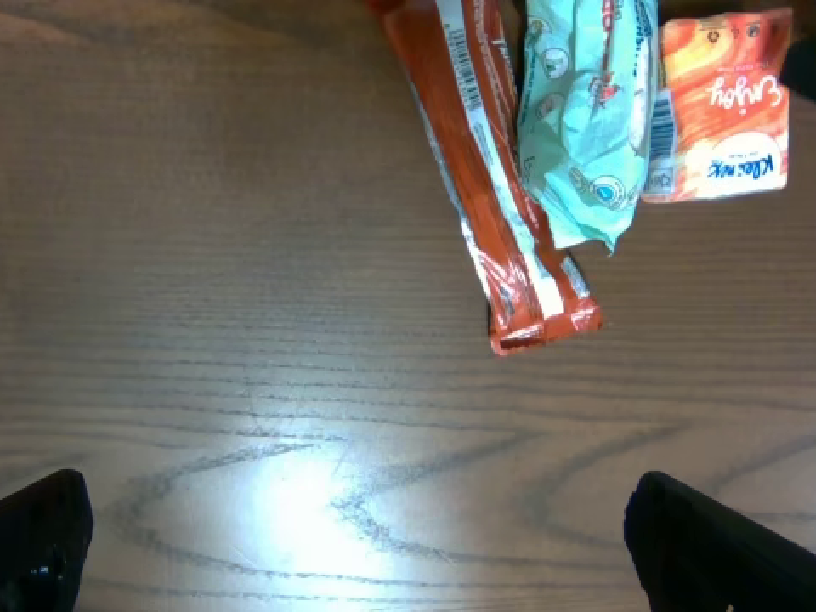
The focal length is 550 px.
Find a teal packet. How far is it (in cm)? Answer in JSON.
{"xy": [592, 36], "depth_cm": 20.5}
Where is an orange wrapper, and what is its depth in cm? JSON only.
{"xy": [731, 75], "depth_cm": 22.0}
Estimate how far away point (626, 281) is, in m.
0.27
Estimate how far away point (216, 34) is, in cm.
22.7
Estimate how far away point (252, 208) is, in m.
0.24
